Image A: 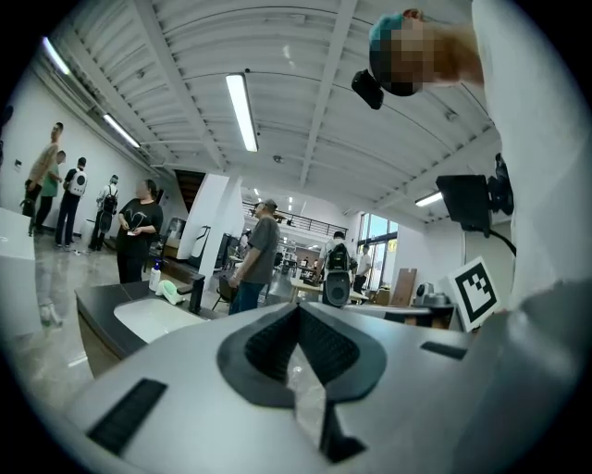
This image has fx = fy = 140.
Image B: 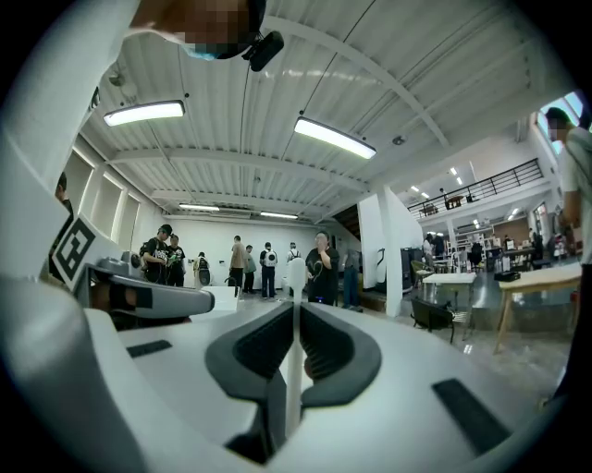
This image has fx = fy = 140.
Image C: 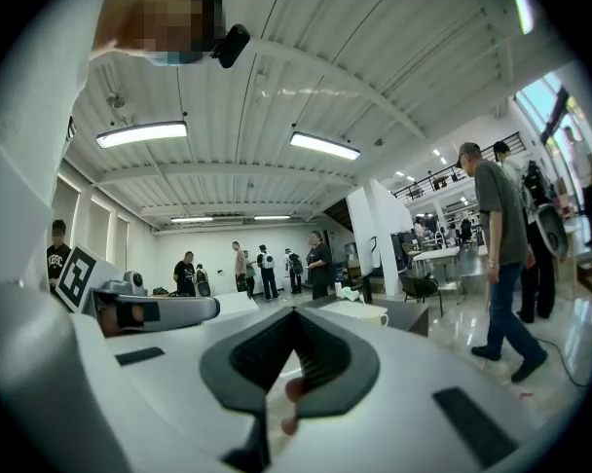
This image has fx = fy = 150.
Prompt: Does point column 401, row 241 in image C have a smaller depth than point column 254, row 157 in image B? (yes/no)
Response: No

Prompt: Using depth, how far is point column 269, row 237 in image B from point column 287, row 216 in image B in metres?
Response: 1.04 m

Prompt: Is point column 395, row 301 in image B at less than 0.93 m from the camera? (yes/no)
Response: No

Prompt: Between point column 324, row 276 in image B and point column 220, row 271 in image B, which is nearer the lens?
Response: Point column 324, row 276 in image B

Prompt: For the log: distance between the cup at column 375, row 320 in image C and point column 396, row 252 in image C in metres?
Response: 3.34 m

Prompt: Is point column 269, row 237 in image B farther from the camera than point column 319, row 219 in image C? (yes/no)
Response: No

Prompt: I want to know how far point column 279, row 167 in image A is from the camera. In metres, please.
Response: 2.73 m

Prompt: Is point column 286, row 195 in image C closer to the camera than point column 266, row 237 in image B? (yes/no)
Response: Yes

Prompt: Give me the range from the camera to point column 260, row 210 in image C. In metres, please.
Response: 4.13 m

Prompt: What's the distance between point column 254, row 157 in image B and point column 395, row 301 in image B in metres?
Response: 3.57 m

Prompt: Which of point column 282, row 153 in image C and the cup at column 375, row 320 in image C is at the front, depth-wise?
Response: The cup at column 375, row 320 in image C

